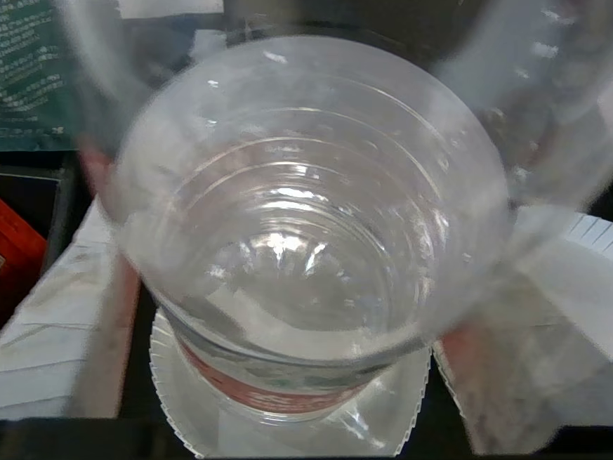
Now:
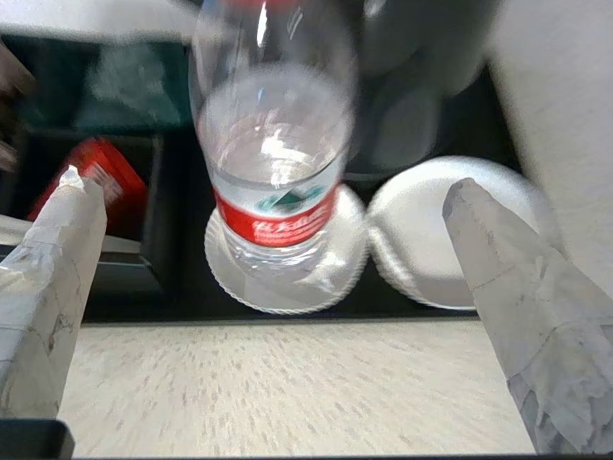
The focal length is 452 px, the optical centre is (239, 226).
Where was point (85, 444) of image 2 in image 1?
out of view
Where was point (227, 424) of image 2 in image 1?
out of view
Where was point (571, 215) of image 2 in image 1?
out of view
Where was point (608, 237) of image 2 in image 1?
out of view
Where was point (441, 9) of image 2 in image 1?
out of view
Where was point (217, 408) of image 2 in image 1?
out of view
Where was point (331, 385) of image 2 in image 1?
out of view
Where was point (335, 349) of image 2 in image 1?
out of view
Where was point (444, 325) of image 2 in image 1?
out of view
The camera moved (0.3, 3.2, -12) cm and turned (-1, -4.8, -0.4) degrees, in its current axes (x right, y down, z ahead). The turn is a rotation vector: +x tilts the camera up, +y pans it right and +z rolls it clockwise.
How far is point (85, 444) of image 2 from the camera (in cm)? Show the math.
In image 1: out of view, so can't triangulate
Estimated depth ≈ 26.5 cm
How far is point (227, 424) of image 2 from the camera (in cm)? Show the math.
In image 1: out of view, so can't triangulate
Estimated depth ≈ 25.9 cm
